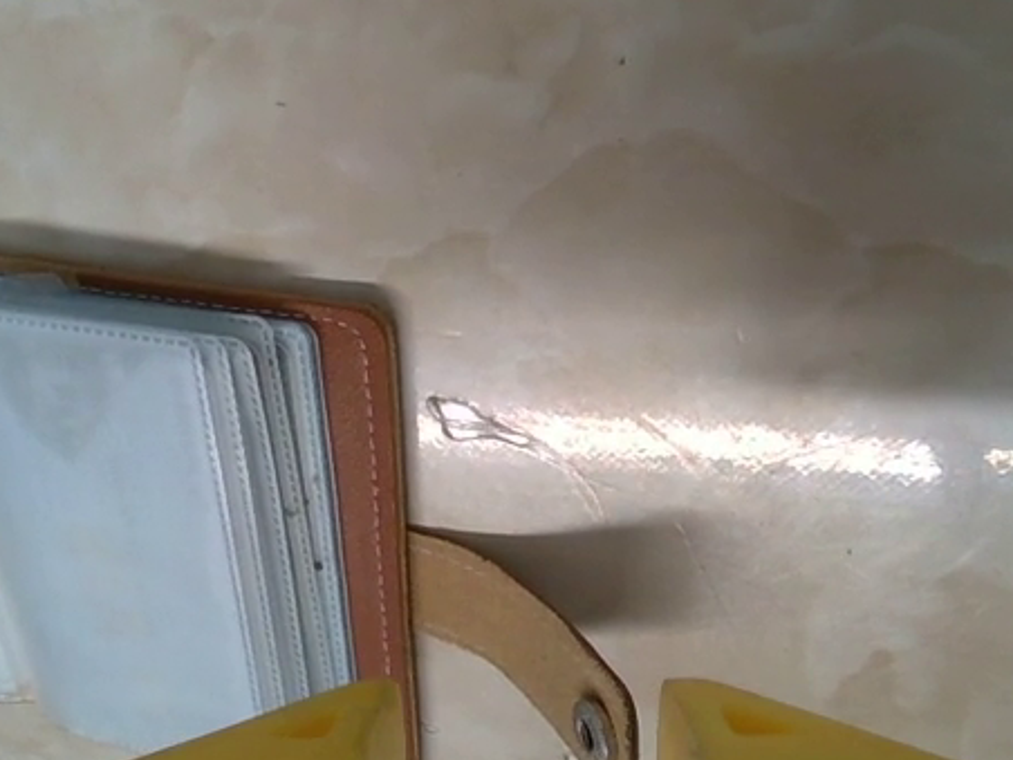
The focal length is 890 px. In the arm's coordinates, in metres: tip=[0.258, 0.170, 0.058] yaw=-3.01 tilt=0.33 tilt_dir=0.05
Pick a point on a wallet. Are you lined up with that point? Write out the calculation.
Wallet: pixel (106, 492)
Where the gripper would land: (635, 491)
Offset right in the picture ≈ -0.089 m
Offset up in the picture ≈ -0.006 m
Picture right, in the arm's axes = (cos(yaw), sin(yaw)) = (cos(-3.01), sin(-3.01)) = (-0.991, -0.131)
Picture up, in the arm's axes = (-sin(yaw), cos(yaw)) = (0.131, -0.991)
Move = offset right * picture right + offset up * picture up = -0.089 * (-0.991, -0.131) + (-0.006) * (0.131, -0.991) = (0.087, 0.018) m
New position = tip + move = (0.258, 0.170) + (0.087, 0.018) = (0.345, 0.188) m
Length of the move = sqrt(0.087^2 + 0.018^2) = 0.089 m
Lined up (within 0.02 m)? 0.089 >= 0.02, so no
